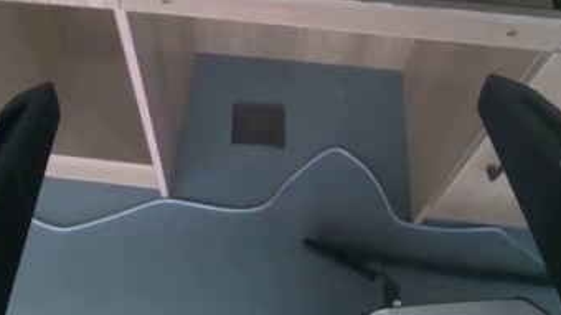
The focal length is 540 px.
How far off is the spot at pixel (451,108) from the spot at pixel (289,98) (centimeters)?
Answer: 40.7
How far into the scene is the spot at pixel (289,98), counting from the camera (centimeters)?
Answer: 125.4
How far off is the spot at pixel (451,108) from whoever took this picture (centimeters)?
Answer: 94.9
Depth comparison between the spot at pixel (370,254) and the spot at pixel (390,60): which is farther?
Answer: spot at pixel (390,60)
Give the depth of the spot at pixel (188,78) relative to the camera. Measure in centimeters.
Answer: 121.2
